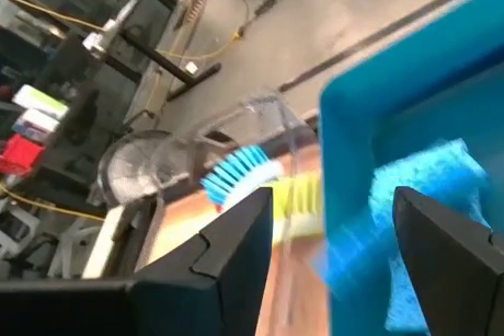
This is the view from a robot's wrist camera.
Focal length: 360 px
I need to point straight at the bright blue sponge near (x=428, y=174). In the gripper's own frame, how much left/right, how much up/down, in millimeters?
66 mm to the right, 43 mm down
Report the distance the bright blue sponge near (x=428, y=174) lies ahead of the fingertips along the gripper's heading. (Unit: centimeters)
10.4 cm
